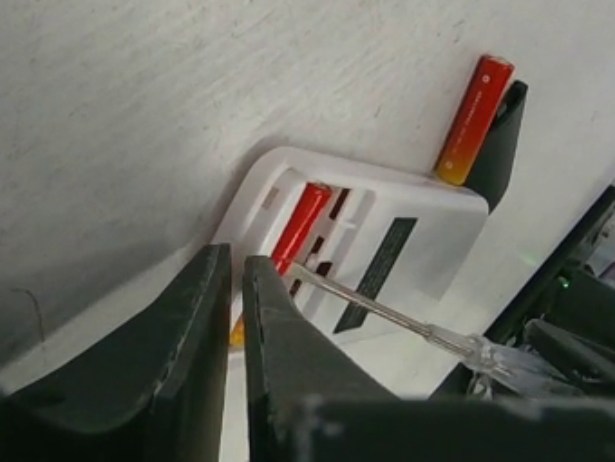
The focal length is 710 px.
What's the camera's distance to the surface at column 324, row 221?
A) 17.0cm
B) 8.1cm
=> A
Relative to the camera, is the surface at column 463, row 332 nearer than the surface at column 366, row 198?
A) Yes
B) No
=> B
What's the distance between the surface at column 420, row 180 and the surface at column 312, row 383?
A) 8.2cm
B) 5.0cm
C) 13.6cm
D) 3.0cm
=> C
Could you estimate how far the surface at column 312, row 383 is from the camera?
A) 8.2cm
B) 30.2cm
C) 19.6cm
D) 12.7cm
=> A
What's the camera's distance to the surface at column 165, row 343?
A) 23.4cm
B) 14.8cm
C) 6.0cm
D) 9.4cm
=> D
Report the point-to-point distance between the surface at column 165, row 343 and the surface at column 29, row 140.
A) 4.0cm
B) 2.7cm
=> A
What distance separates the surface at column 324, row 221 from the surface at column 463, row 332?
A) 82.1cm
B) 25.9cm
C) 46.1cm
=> B
